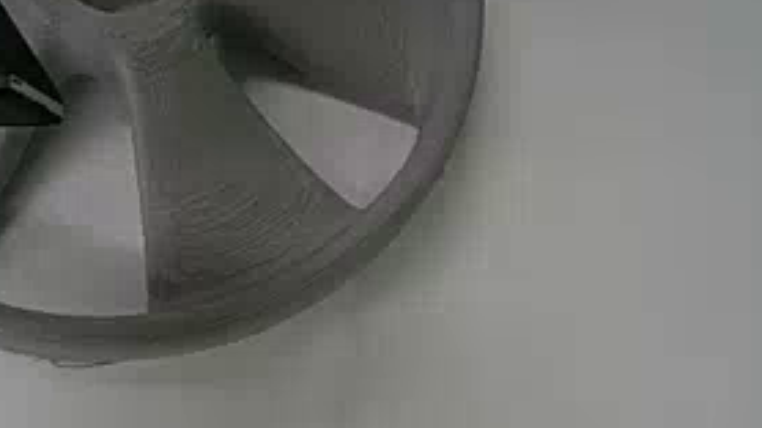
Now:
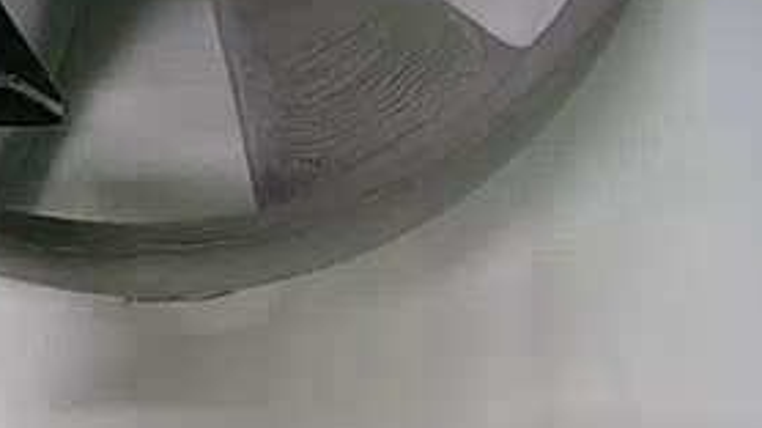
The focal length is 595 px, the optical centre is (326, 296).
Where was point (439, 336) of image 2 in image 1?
[279, 407]
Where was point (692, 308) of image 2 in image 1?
[465, 400]
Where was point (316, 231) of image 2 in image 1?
[182, 343]
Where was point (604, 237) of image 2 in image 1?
[409, 342]
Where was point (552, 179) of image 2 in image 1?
[377, 296]
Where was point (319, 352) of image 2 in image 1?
[188, 412]
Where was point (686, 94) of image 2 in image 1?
[483, 241]
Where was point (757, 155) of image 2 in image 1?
[527, 291]
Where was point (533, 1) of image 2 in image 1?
[378, 162]
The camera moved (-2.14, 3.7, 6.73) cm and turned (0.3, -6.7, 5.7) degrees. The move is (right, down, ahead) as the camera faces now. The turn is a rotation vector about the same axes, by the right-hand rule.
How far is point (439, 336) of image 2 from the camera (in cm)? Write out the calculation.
In image 1: (279, 407)
Lens distortion: small
Without the rotation = (279, 407) rotated by (-0.3, 6.7, -5.7) degrees = (360, 411)
Disparity in x = 360 - 439 = -79 px
Pixels from centre = 360 - 326 = 34 px
Depth = (focal length · move right - pixels from centre · move ahead) / disparity = (595 · (-2.14) - 34 · 6.73) / (-79) = (-1273.3 - 228.82) / (-79) = -1502.12 / (-79) = 19.0 cm
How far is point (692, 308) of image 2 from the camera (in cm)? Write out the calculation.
In image 1: (465, 400)
Lens distortion: small
Without the rotation = (465, 400) rotated by (-0.3, 6.7, -5.7) degrees = (551, 389)
Disparity in x = 551 - 692 = -141 px
Pixels from centre = 551 - 326 = 225 px
Depth = (focal length · move right - pixels from centre · move ahead) / disparity = (595 · (-2.14) - 225 · 6.73) / (-141) = (-1273.3 - 1514.25) / (-141) = -2787.55 / (-141) = 19.8 cm
